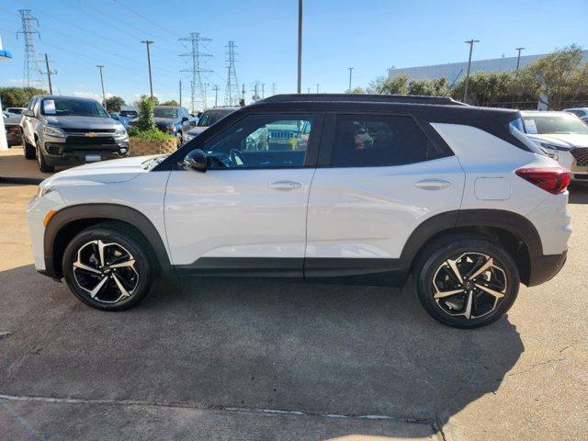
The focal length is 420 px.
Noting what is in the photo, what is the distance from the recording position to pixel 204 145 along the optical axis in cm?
322

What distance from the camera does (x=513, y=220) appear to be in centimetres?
303

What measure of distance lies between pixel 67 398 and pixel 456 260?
9.08 feet

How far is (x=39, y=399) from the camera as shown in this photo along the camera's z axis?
2459mm

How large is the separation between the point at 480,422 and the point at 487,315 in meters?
1.11

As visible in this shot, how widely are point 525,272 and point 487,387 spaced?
1.10 m

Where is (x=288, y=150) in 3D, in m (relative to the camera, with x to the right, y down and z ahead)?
(-0.04, -0.55, 3.25)

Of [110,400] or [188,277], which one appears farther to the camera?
[188,277]

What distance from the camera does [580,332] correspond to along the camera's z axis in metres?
3.25

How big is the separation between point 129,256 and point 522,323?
128 inches

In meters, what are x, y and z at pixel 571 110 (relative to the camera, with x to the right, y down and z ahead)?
(15.69, -6.22, 23.56)

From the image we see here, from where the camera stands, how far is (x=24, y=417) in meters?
2.30

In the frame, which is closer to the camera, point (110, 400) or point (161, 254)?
point (110, 400)

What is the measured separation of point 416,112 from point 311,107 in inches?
31.0

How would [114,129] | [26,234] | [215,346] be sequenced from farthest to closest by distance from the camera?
[114,129]
[26,234]
[215,346]

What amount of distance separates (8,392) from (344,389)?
2.03 meters

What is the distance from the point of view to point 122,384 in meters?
2.60

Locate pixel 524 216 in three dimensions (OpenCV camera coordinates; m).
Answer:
(1.68, -0.03, 3.03)

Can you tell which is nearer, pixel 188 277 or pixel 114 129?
pixel 188 277

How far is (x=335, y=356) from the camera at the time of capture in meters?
2.93

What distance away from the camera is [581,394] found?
2527 mm

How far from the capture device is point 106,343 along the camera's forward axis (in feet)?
10.0

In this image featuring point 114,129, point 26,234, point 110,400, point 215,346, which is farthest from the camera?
point 114,129
